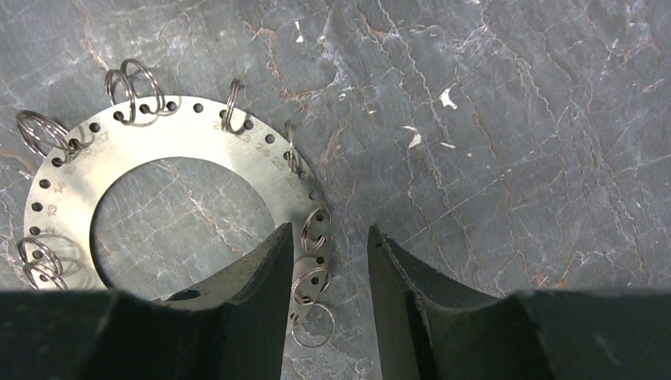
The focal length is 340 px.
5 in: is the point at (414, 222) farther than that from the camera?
Yes

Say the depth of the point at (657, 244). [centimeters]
20.3 cm

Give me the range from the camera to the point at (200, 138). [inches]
6.1 in

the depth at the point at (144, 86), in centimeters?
14.8 cm

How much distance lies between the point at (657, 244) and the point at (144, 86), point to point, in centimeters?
29.3 cm

